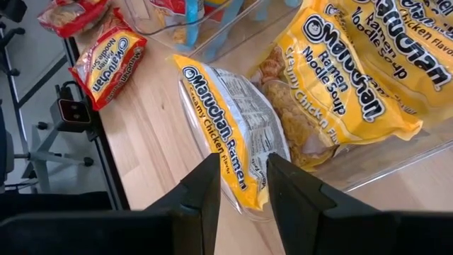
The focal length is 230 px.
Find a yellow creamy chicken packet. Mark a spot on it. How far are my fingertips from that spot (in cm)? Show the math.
Where the fingertips would meet: pixel (246, 166), depth ≈ 10.9 cm
Yellow creamy chicken packet: pixel (233, 131), depth ≈ 17.5 cm
Ahead = object depth − fingertip depth = 17.5 − 10.9 = 6.6 cm
Right of the fingertips ≈ -0.3 cm
Down from the fingertips ≈ -1.5 cm
Total distance = √(ahead² + right² + down²) = √(6.6² + (-0.3)² + (-1.5)²) = 6.8 cm
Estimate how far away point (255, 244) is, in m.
0.267
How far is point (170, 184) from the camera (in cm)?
32.4
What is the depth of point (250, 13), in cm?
27.9
